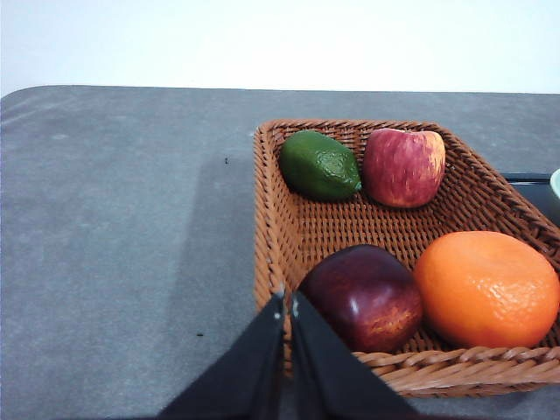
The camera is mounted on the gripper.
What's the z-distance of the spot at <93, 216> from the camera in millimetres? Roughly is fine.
I'd estimate 359 millimeters.
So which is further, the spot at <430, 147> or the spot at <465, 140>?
the spot at <465, 140>
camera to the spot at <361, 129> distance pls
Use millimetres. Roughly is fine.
Roughly 412 millimeters.
